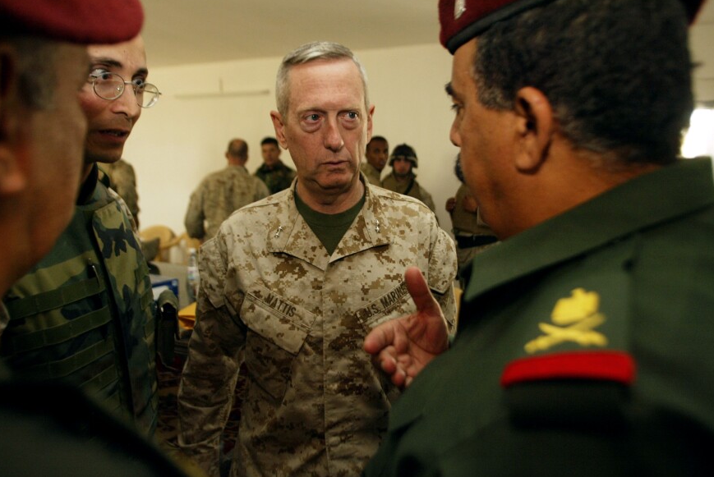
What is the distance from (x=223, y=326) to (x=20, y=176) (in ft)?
3.34

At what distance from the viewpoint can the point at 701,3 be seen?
707 millimetres

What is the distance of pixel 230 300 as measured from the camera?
56.3 inches

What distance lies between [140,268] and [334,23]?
4647mm

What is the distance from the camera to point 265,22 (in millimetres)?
5514

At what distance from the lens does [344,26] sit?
5.56m

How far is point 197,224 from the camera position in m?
5.33

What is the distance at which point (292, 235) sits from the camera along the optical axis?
1.45 metres

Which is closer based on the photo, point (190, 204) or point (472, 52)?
point (472, 52)

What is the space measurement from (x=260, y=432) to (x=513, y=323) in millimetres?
942

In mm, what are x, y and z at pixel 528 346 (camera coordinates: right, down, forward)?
(199, 125, 572)

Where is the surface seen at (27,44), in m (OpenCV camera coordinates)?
(-0.33, -0.19, 0.49)

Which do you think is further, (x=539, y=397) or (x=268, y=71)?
(x=268, y=71)

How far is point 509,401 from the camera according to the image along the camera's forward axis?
1.61 feet

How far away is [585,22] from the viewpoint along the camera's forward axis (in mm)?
624

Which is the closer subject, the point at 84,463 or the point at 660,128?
the point at 84,463

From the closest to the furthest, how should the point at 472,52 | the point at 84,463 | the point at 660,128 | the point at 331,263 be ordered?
the point at 84,463, the point at 660,128, the point at 472,52, the point at 331,263

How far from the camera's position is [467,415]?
60 cm

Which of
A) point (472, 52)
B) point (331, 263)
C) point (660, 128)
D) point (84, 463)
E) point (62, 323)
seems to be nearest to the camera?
point (84, 463)

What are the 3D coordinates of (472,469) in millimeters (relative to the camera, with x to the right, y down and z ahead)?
(126, 252, 539)

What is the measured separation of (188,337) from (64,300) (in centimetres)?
106

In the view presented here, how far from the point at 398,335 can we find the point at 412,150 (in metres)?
4.94

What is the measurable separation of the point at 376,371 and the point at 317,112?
0.77 m
